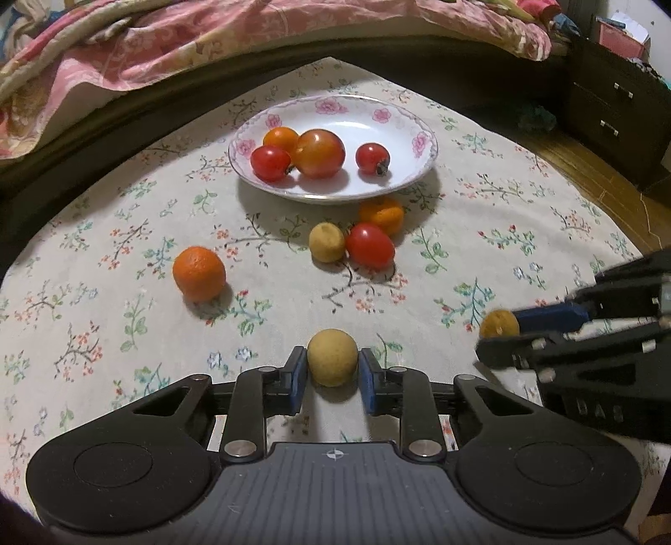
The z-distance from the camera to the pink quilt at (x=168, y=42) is 23.7 cm.
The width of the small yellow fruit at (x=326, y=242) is 2.5 cm.
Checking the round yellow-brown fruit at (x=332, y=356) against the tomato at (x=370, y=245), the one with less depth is the round yellow-brown fruit.
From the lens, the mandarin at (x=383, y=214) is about 21.4 cm away.
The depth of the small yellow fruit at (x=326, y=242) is 20.3 cm.
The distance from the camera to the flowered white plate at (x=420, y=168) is 23.6 cm.
